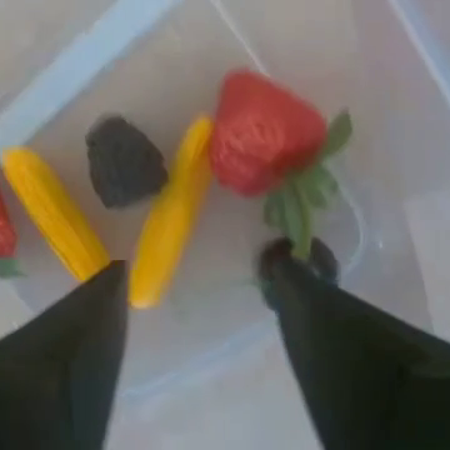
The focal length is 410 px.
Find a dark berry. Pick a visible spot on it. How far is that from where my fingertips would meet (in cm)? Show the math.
Where the fingertips would meet: at (204, 295), depth ≈ 10.9 cm
Dark berry: at (123, 159), depth ≈ 11.9 cm
Ahead = object depth - fingertip depth = 11.9 - 10.9 = 1.0 cm
Right of the fingertips ≈ -2.3 cm
Down from the fingertips ≈ -3.8 cm
Distance = sqrt(ahead^2 + right^2 + down^2) = sqrt(1.0^2 + (-2.3)^2 + (-3.8)^2) = 4.6 cm
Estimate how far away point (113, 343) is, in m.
0.087
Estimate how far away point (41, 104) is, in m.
0.138
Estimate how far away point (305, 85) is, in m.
0.129
